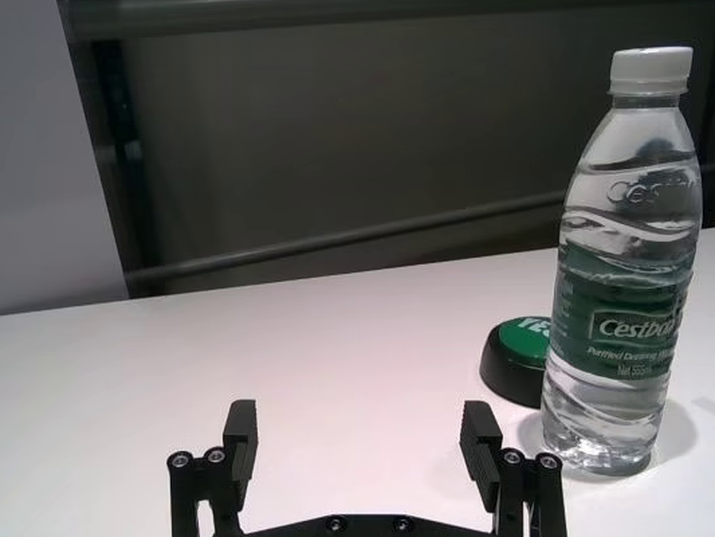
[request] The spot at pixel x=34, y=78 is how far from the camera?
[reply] 51.4 centimetres, roughly.
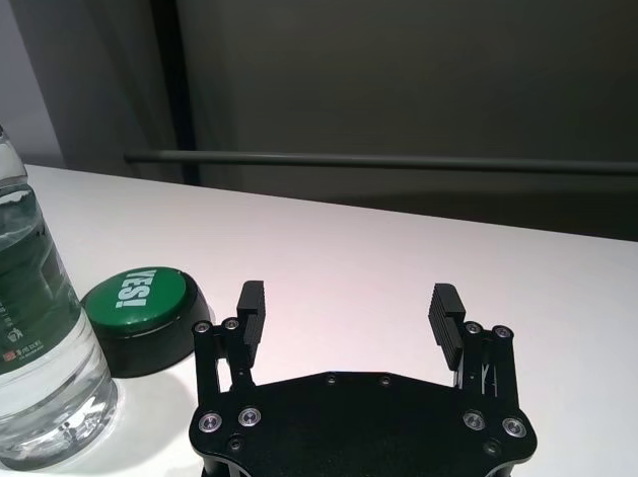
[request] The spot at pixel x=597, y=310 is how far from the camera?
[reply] 30.6 centimetres, roughly.
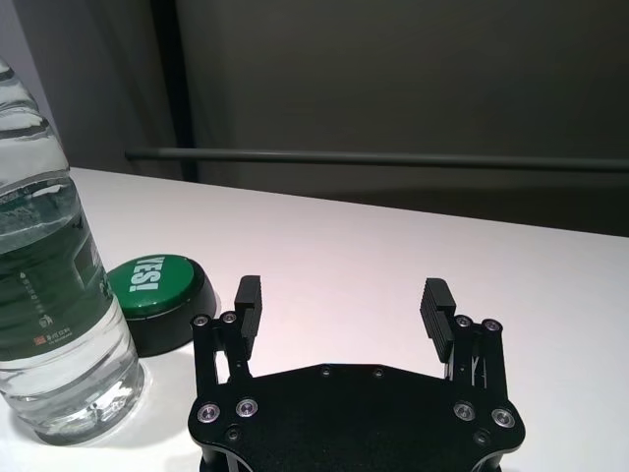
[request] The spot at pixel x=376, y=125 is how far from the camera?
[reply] 87.3 centimetres, roughly.
